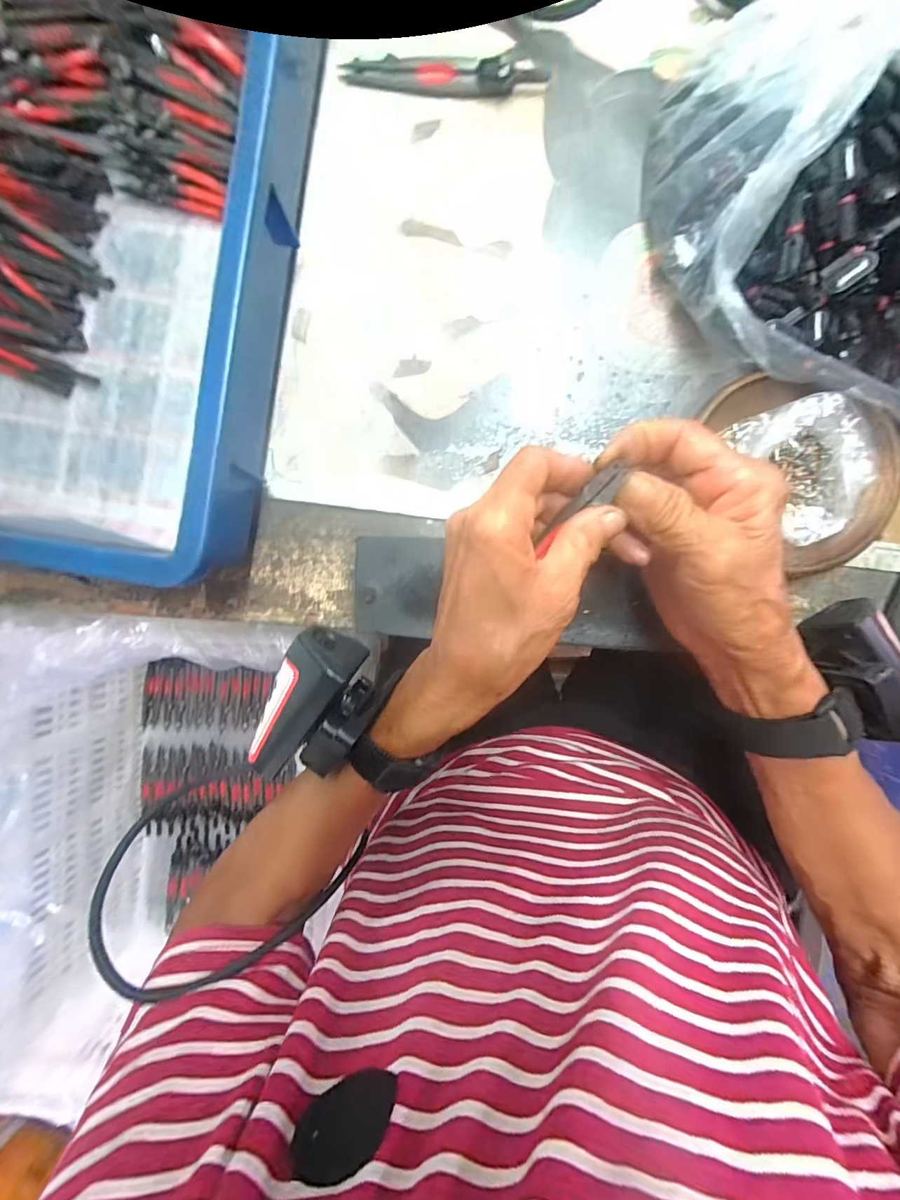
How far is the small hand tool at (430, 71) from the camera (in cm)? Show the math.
Edges: (340, 81), (547, 73)
Real span across the line of sight ~ 12.6 cm
Apparent span = sqrt((547 - 340)**2 + (81 - 73)**2) = 207 px
Focal length ~ 460 px
Depth = focal length * real span / apparent span = 460 * 12.6 / 207 = 28.0 cm
